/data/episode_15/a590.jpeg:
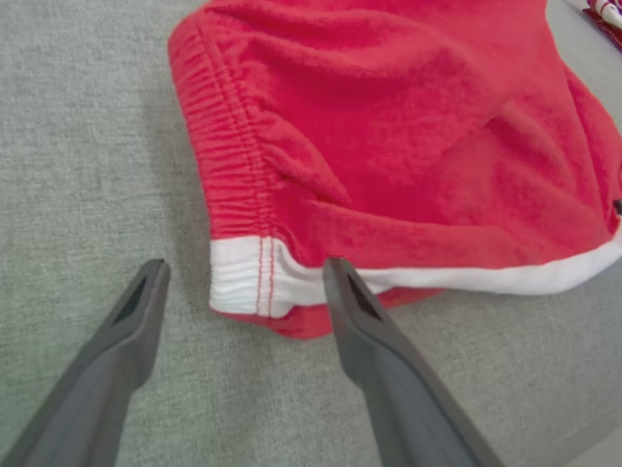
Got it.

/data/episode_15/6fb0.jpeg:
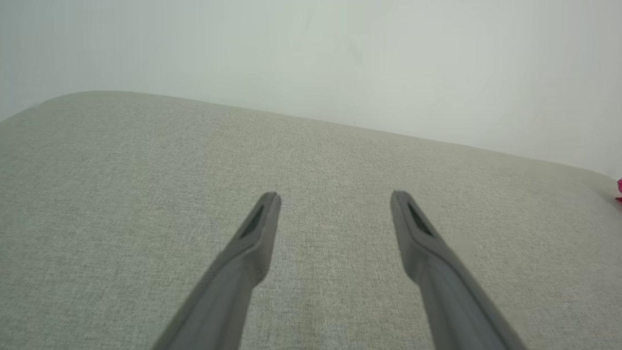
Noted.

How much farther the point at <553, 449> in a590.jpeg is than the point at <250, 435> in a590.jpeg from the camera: 6.4 cm.
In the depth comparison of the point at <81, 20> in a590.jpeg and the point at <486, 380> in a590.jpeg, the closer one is the point at <81, 20> in a590.jpeg.
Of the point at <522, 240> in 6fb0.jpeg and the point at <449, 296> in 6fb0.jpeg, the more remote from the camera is the point at <522, 240> in 6fb0.jpeg.
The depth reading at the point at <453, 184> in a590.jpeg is 15.0 cm.
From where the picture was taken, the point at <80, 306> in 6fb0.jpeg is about 15.5 cm away.
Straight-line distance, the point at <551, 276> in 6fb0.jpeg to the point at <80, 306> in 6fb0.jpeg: 33.7 cm.
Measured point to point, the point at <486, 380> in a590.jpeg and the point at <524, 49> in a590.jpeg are 13.4 cm apart.
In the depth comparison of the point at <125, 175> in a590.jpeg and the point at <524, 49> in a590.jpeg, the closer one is the point at <125, 175> in a590.jpeg.
